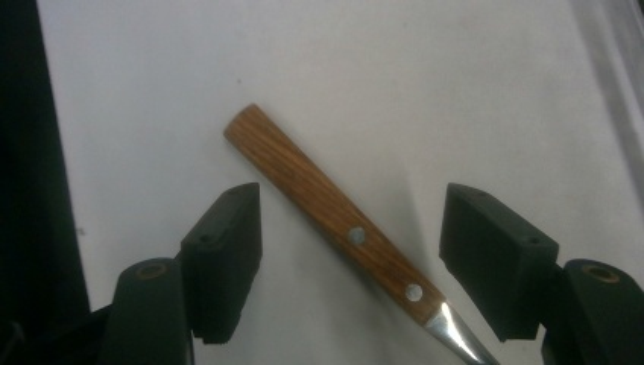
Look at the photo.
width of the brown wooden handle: 0.6 inches
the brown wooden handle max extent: 4.0 inches
